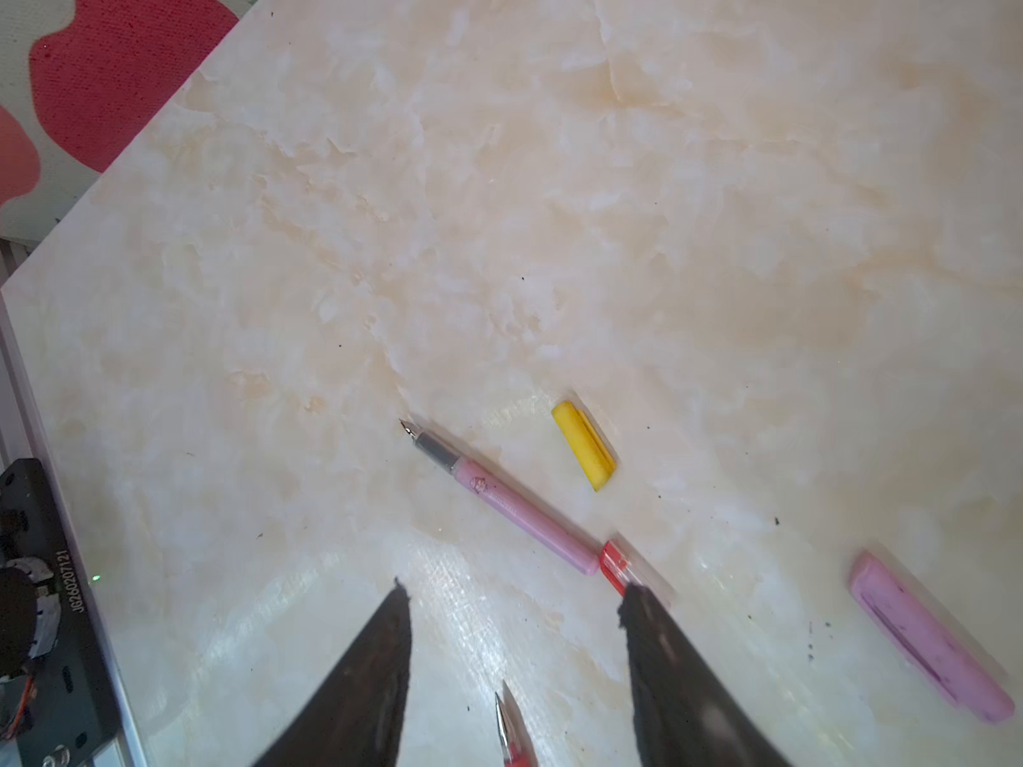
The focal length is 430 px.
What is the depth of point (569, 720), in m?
0.199
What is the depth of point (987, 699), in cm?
15.3
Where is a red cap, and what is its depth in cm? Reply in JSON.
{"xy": [617, 564], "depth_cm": 19.9}
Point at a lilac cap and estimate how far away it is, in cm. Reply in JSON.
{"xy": [929, 638], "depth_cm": 16.0}
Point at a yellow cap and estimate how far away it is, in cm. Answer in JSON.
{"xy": [584, 445], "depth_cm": 20.6}
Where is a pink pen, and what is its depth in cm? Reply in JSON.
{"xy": [514, 509], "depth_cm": 21.3}
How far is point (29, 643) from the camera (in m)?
0.269
